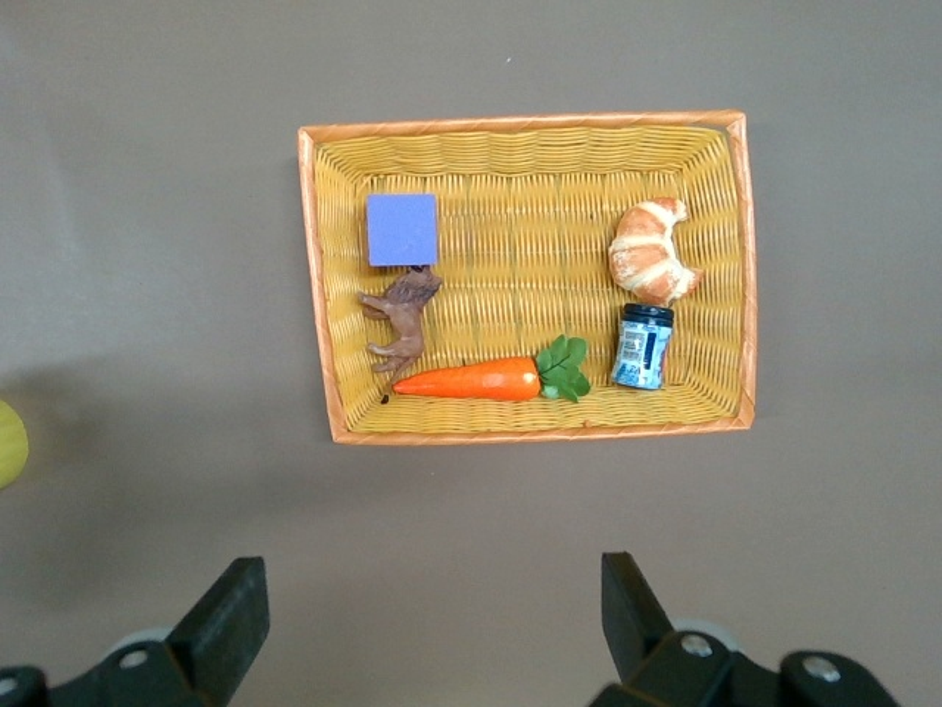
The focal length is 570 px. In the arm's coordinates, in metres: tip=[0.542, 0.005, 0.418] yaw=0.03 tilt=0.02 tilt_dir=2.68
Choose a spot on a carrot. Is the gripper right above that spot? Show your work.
Carrot: at (471, 383)
Spot straight below the gripper: (466, 374)
Gap right in the picture ≈ 0.005 m
Gap up in the picture ≈ -0.009 m
Picture right, in the arm's axes = (cos(yaw), sin(yaw)) = (cos(0.03), sin(0.03)) = (1.000, 0.030)
Picture up, in the arm's axes = (-sin(yaw), cos(yaw)) = (-0.030, 1.000)
Move = gap right × picture right + gap up × picture up = 0.005 × (1.000, 0.030) + (-0.009) × (-0.030, 1.000) = (0.005, -0.009) m
New position = tip + move = (0.542, 0.005) + (0.005, -0.009) = (0.547, -0.004) m
Distance to move = √(0.005² + (-0.009)²) = 0.010 m
Lined up (within 0.02 m)? 0.010 < 0.02, so yes
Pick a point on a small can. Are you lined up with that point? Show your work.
Small can: at (642, 348)
Spot straight below the gripper: (466, 374)
Gap right in the picture ≈ 0.165 m
Gap up in the picture ≈ 0.025 m
Picture right, in the arm's axes = (cos(yaw), sin(yaw)) = (cos(0.03), sin(0.03)) = (1.000, 0.030)
Picture up, in the arm's axes = (-sin(yaw), cos(yaw)) = (-0.030, 1.000)
Move = gap right × picture right + gap up × picture up = 0.165 × (1.000, 0.030) + 0.025 × (-0.030, 1.000) = (0.164, 0.030) m
New position = tip + move = (0.542, 0.005) + (0.164, 0.030) = (0.706, 0.035) m
Distance to move = √(0.164² + 0.030²) = 0.167 m
Lined up (within 0.02 m)? 0.167 ≥ 0.02, so no
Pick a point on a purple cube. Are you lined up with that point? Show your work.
Purple cube: at (402, 230)
Spot straight below the gripper: (466, 374)
Gap right in the picture ≈ -0.052 m
Gap up in the picture ≈ 0.133 m
Picture right, in the arm's axes = (cos(yaw), sin(yaw)) = (cos(0.03), sin(0.03)) = (1.000, 0.030)
Picture up, in the arm's axes = (-sin(yaw), cos(yaw)) = (-0.030, 1.000)
Move = gap right × picture right + gap up × picture up = -0.052 × (1.000, 0.030) + 0.133 × (-0.030, 1.000) = (-0.056, 0.131) m
New position = tip + move = (0.542, 0.005) + (-0.056, 0.131) = (0.486, 0.136) m
Distance to move = √((-0.056)² + 0.131²) = 0.142 m
Lined up (within 0.02 m)? 0.142 ≥ 0.02, so no
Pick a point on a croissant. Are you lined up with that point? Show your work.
Croissant: at (652, 255)
Spot straight below the gripper: (466, 374)
Gap right in the picture ≈ 0.172 m
Gap up in the picture ≈ 0.110 m
Picture right, in the arm's axes = (cos(yaw), sin(yaw)) = (cos(0.03), sin(0.03)) = (1.000, 0.030)
Picture up, in the arm's axes = (-sin(yaw), cos(yaw)) = (-0.030, 1.000)
Move = gap right × picture right + gap up × picture up = 0.172 × (1.000, 0.030) + 0.110 × (-0.030, 1.000) = (0.169, 0.115) m
New position = tip + move = (0.542, 0.005) + (0.169, 0.115) = (0.711, 0.120) m
Distance to move = √(0.169² + 0.115²) = 0.204 m
Lined up (within 0.02 m)? 0.204 ≥ 0.02, so no
